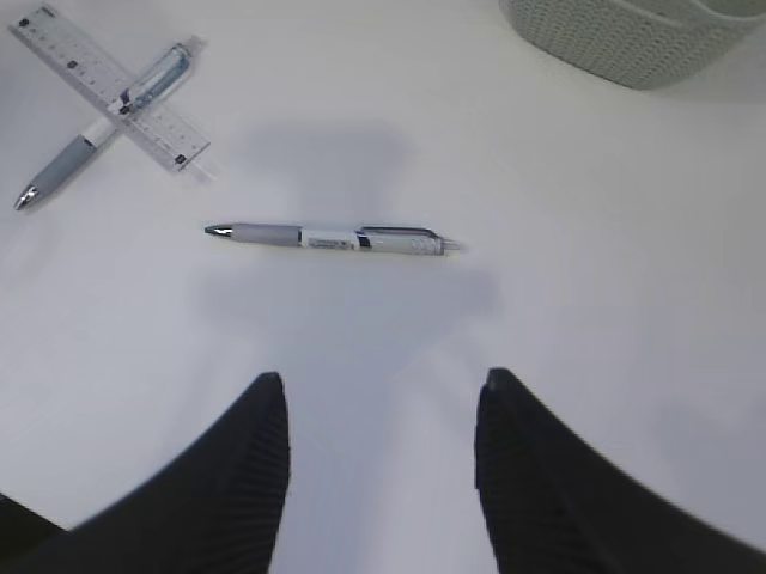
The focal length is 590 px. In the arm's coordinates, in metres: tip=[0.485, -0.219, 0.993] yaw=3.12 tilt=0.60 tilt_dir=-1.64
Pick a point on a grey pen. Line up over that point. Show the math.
Grey pen: pixel (384, 239)
Spot straight below the gripper: (359, 374)
Error right in the picture ≈ 0.014 m
Error up in the picture ≈ 0.077 m
Picture right, in the arm's axes = (cos(yaw), sin(yaw)) = (cos(3.12), sin(3.12)) = (-1.000, 0.022)
Picture up, in the arm's axes = (-sin(yaw), cos(yaw)) = (-0.022, -1.000)
Move = error right * picture right + error up * picture up = 0.014 * (-1.000, 0.022) + 0.077 * (-0.022, -1.000) = (-0.016, -0.077) m
New position = tip + move = (0.485, -0.219) + (-0.016, -0.077) = (0.469, -0.296) m
Length of the move = sqrt((-0.016)^2 + (-0.077)^2) = 0.079 m
Lined up before the move (within 0.02 m)? 0.079 >= 0.02, so no
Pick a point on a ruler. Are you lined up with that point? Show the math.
Ruler: pixel (160, 132)
Spot straight below the gripper: (359, 374)
Error right in the picture ≈ -0.119 m
Error up in the picture ≈ 0.144 m
Picture right, in the arm's axes = (cos(yaw), sin(yaw)) = (cos(3.12), sin(3.12)) = (-1.000, 0.022)
Picture up, in the arm's axes = (-sin(yaw), cos(yaw)) = (-0.022, -1.000)
Move = error right * picture right + error up * picture up = -0.119 * (-1.000, 0.022) + 0.144 * (-0.022, -1.000) = (0.116, -0.147) m
New position = tip + move = (0.485, -0.219) + (0.116, -0.147) = (0.601, -0.366) m
Length of the move = sqrt(0.116^2 + (-0.147)^2) = 0.187 m
Lined up (within 0.02 m)? 0.187 >= 0.02, so no
